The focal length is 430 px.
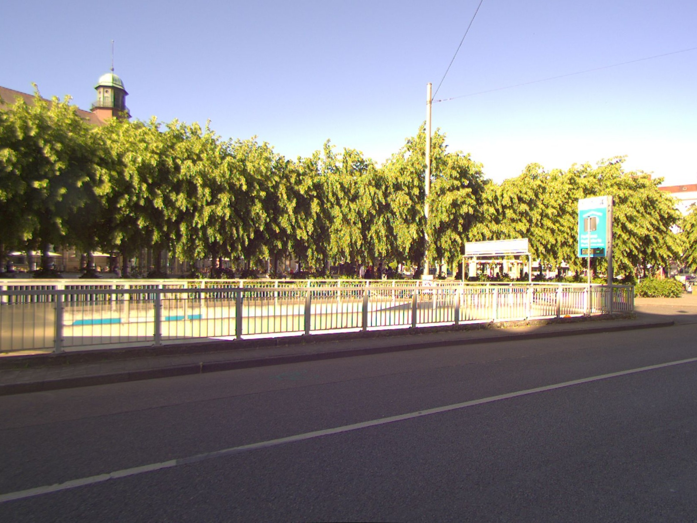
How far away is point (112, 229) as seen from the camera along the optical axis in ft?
54.8

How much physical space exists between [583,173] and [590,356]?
72.1 ft

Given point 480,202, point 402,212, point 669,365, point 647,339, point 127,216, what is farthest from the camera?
point 480,202

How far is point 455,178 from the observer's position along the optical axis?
21346mm

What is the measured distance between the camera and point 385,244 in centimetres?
2107

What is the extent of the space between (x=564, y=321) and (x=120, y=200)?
15660mm

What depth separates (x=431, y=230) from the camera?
2183 cm

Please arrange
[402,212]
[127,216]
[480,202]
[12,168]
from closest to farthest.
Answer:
[12,168], [127,216], [402,212], [480,202]

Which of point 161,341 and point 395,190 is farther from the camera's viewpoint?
point 395,190

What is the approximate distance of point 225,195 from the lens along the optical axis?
18043 mm

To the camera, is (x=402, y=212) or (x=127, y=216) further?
(x=402, y=212)

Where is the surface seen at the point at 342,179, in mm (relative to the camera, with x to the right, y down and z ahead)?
(-288, -3966, 21581)

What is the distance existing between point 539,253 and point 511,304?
1376cm

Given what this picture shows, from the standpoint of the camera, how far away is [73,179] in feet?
51.8

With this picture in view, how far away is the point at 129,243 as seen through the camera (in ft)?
58.6

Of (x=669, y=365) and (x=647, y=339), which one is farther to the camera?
(x=647, y=339)

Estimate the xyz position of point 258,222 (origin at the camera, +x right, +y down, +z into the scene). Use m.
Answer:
(-3.95, -1.65, 19.09)

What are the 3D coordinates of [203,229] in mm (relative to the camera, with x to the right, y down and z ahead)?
(-6207, -1318, 18511)

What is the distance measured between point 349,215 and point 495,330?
1223 cm

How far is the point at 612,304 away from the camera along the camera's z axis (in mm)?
14204

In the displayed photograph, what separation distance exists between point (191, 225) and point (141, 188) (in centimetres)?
236

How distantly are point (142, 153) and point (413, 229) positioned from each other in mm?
12227

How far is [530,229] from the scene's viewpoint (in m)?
23.6
